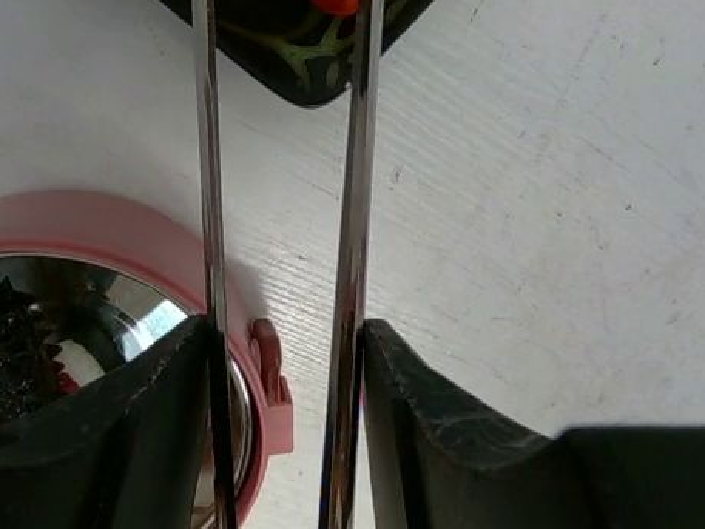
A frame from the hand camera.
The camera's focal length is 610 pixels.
[request] Distance, point (594, 70) to point (30, 443) in centimetres?
[reply] 25.4 centimetres
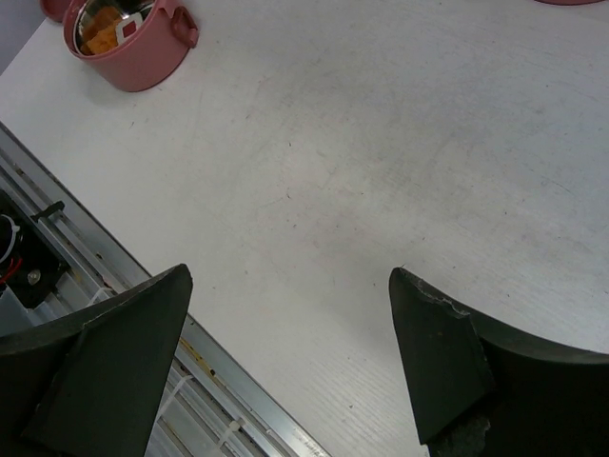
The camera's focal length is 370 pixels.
[request] Distance, point (113, 336) to point (329, 262) in centimetres?
[reply] 26.5 centimetres
